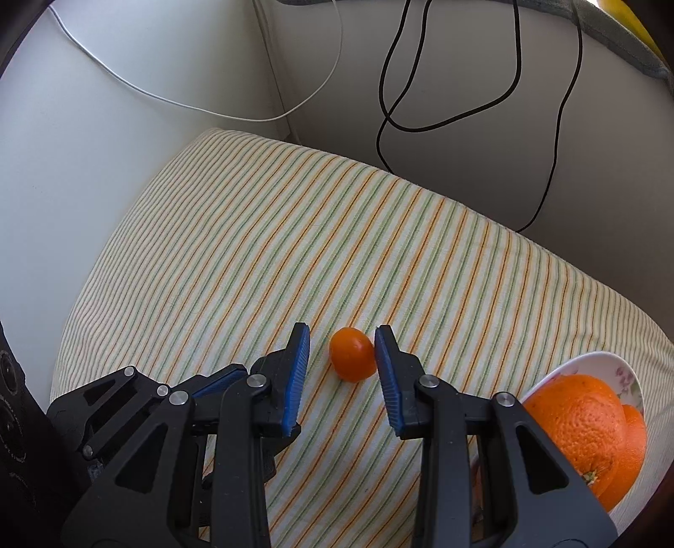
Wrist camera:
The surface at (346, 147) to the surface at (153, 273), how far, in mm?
309

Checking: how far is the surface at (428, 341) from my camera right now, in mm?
131

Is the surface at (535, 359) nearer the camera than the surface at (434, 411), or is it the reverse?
surface at (434, 411)

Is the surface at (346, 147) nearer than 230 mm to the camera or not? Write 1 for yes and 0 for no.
0

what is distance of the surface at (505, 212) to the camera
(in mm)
304

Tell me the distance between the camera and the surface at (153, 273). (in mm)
168

